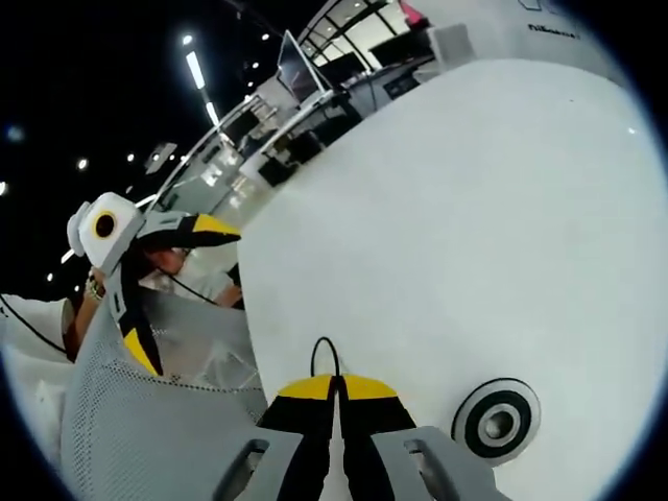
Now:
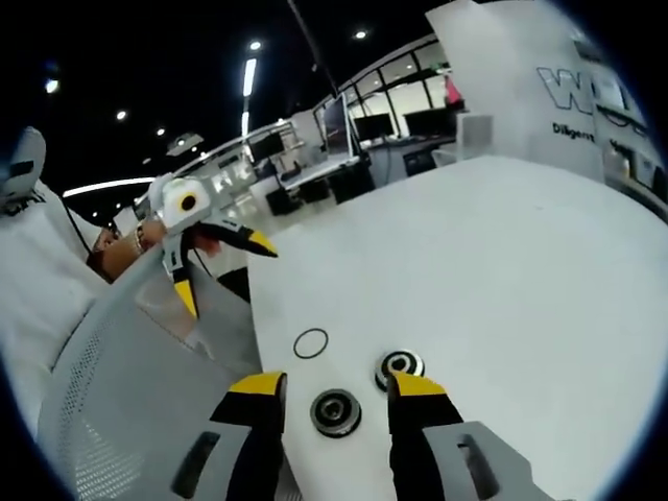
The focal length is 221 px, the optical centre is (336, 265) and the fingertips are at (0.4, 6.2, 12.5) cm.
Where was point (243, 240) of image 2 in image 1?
[189, 235]
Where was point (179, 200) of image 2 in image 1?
[92, 229]
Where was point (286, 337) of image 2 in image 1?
[291, 351]
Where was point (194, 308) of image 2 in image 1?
[149, 361]
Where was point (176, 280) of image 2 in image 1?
[124, 332]
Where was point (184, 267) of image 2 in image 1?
[129, 310]
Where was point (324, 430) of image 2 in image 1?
out of view
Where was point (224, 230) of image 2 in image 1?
[163, 233]
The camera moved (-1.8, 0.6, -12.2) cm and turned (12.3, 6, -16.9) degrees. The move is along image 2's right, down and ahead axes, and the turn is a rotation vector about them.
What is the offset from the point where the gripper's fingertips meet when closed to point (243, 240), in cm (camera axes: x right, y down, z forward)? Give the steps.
Same point in image 1: (189, 235)
Lens distortion: too large to triangulate
Estimated depth ≈ 28.8 cm
Right of the camera ≈ -13.0 cm
Down from the camera ≈ -3.5 cm
From the fingertips = (right, down, depth) − fingertips = (-13.0, -3.5, 28.8) − (0.4, 6.2, 12.5) = (-13.4, -9.7, 16.3) cm
Between the fingers? no
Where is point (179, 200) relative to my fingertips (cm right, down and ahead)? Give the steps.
Same point in image 1: (92, 229)
Lens distortion: too large to triangulate
Estimated depth ≈ 22.0 cm
Right of the camera ≈ -20.1 cm
Down from the camera ≈ -8.2 cm
From the fingertips = (right, down, depth) − fingertips = (-20.1, -8.2, 22.0) − (0.4, 6.2, 12.5) = (-20.5, -14.4, 9.5) cm
Between the fingers? no
